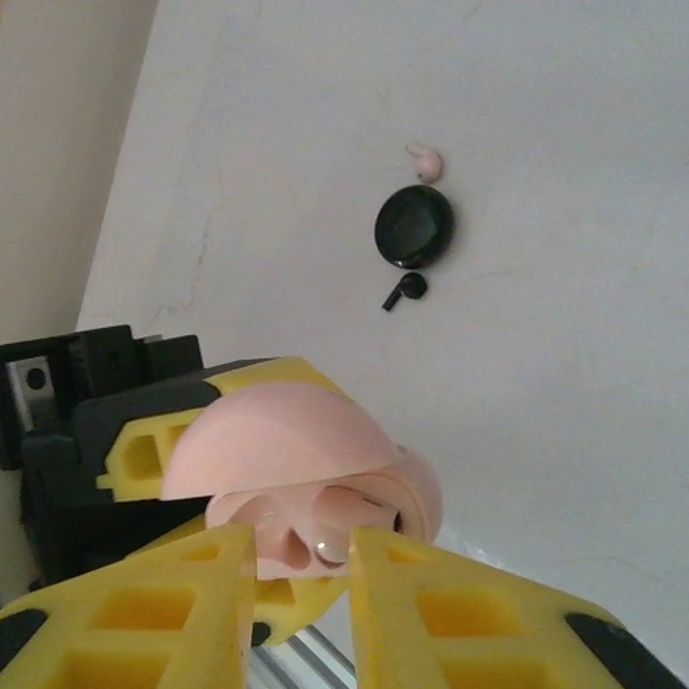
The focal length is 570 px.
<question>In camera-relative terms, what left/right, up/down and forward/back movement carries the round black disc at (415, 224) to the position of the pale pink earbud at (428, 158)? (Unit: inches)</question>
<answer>0.4 to the right, 1.7 up, 0.4 forward</answer>
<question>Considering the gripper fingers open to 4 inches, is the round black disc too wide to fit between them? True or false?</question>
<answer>False</answer>
